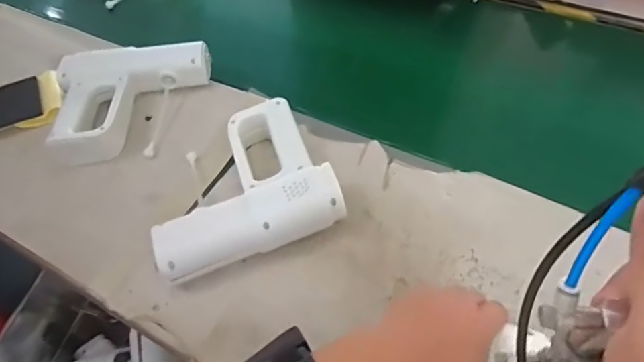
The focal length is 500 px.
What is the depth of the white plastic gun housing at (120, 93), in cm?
69.5
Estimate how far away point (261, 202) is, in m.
0.565
